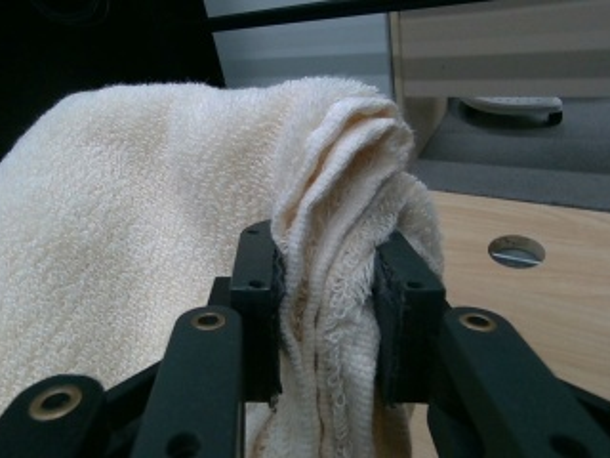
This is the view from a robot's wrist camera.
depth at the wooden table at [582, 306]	35cm.
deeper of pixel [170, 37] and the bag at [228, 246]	No bag in view.
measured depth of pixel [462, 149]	169cm.
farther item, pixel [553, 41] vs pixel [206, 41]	Pixel [206, 41].
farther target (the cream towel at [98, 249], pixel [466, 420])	The cream towel at [98, 249].
